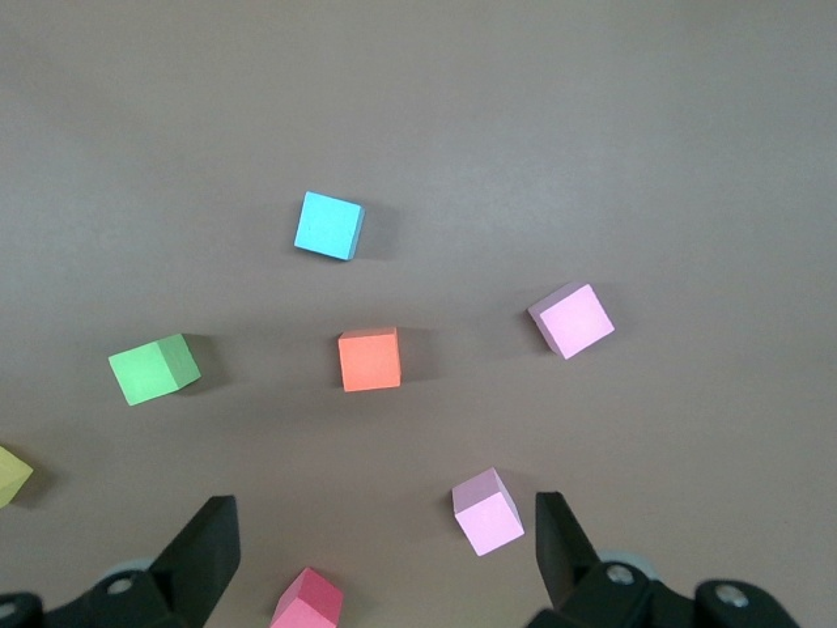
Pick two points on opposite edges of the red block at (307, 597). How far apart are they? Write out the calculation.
True span ≈ 7.5 cm
Edges: (281, 597), (343, 597)
Span in the image = 343 - 281 = 62 px
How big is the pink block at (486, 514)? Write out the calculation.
True span ≈ 8.4 cm
Edges: (468, 479), (503, 545)
Span in the image = sqrt((503 - 468)^2 + (545 - 479)^2) = 75 px
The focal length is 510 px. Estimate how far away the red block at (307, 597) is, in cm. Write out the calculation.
Distance from the camera = focal length * true span / span in the image = 510 * 7.5 / 62 = 61.7 cm
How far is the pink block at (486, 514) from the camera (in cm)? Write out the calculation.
Distance from the camera = focal length * true span / span in the image = 510 * 8.4 / 75 = 57.1 cm
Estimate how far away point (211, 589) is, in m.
0.131
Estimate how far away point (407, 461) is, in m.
0.627
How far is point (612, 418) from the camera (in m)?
0.619
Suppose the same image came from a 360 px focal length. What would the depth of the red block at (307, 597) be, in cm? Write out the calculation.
Distance from the camera = focal length * true span / span in the image = 360 * 7.5 / 62 = 43.5 cm
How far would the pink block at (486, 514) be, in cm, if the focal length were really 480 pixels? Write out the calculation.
Distance from the camera = focal length * true span / span in the image = 480 * 8.4 / 75 = 53.8 cm
